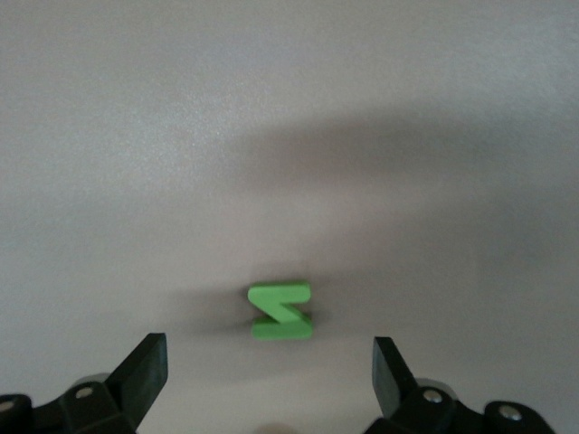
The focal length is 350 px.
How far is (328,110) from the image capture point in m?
0.166

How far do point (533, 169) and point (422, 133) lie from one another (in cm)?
5.7

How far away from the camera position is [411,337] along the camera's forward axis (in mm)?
190

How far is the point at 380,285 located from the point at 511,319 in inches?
2.88

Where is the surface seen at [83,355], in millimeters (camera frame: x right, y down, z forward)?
(-120, 77, 199)

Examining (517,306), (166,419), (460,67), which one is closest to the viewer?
(460,67)

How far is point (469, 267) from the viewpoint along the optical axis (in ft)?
0.590

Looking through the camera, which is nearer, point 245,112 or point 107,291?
point 245,112

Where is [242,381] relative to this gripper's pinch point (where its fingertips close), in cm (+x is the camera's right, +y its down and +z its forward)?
(-1.8, 2.9, 3.5)

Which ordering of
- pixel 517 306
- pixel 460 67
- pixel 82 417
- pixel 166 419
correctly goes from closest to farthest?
pixel 82 417 → pixel 460 67 → pixel 517 306 → pixel 166 419

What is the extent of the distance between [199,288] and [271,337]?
4.7 cm

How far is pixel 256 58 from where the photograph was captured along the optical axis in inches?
6.39

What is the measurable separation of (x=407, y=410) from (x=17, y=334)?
0.702ft

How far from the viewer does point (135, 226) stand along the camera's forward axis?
18.2cm

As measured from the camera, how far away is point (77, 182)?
17.8 cm

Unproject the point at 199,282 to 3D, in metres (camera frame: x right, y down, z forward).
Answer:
(-0.050, 0.033, 0.187)

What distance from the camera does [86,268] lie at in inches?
7.39

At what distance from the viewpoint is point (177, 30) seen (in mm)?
161

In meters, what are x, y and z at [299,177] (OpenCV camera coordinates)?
(0.004, -0.021, 0.173)

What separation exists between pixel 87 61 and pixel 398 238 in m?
0.174

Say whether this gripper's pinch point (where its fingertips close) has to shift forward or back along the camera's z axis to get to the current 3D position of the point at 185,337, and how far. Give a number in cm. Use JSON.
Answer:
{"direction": "forward", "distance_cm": 3.1}

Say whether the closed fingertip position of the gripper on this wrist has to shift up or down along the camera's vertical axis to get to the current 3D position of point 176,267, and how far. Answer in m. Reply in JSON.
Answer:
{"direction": "up", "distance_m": 0.038}

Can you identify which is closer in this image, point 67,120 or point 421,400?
point 421,400

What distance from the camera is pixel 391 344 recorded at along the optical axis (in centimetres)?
14.1

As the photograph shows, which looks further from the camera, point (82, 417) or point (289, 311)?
point (289, 311)

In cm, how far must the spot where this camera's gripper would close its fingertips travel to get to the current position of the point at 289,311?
2.5

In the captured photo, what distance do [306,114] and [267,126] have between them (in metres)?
0.019
